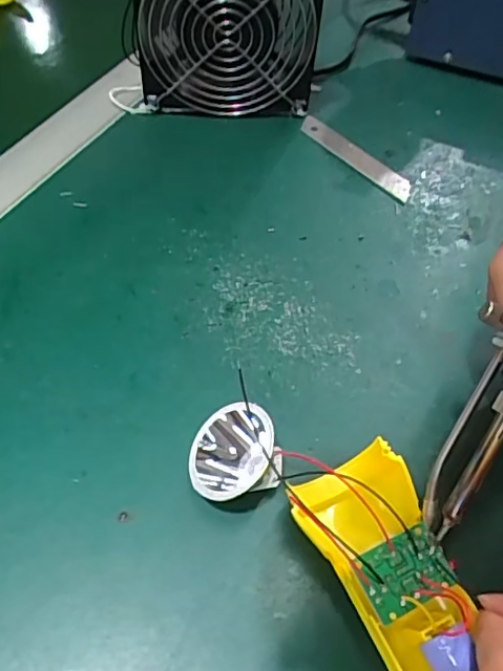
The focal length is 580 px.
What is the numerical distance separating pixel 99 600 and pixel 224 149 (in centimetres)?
29.7

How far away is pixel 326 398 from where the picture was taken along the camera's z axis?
30.3cm

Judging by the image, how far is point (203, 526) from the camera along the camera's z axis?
0.264 m

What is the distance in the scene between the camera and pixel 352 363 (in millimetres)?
314

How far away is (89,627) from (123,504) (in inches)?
2.02

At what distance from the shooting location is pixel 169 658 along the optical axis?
9.23 inches

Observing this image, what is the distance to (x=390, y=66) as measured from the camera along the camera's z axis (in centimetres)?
47.4

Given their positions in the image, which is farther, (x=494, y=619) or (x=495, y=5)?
(x=495, y=5)

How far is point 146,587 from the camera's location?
0.818 ft

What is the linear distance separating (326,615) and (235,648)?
3.9 centimetres

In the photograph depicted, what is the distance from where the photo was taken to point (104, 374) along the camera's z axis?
0.305 m

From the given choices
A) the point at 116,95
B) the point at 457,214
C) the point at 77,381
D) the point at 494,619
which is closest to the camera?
the point at 494,619

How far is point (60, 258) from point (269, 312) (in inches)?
5.15

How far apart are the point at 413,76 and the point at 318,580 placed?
1.282 ft

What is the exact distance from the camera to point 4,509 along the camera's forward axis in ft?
0.865

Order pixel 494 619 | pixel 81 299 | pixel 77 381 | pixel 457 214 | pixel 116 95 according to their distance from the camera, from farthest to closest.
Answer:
pixel 116 95
pixel 457 214
pixel 81 299
pixel 77 381
pixel 494 619

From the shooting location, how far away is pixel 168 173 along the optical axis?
15.69 inches

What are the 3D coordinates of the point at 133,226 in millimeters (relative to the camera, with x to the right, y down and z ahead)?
(-74, -68, 366)

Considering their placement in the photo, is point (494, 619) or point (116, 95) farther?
point (116, 95)

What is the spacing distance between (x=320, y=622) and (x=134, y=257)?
0.732 feet

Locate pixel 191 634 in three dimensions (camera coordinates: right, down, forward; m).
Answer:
(-0.025, 0.123, 0.240)

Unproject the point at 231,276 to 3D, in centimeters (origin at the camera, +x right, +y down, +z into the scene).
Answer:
(-1.2, -3.5, 34.5)

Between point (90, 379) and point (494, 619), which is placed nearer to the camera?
point (494, 619)
